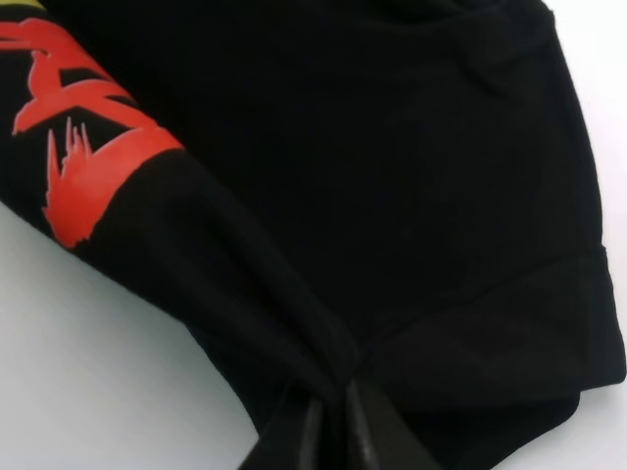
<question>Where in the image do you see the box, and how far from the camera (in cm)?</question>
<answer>I can't find the box in this picture.</answer>
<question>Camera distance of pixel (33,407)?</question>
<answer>23.8cm</answer>
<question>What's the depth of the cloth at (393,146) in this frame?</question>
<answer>25.8cm</answer>
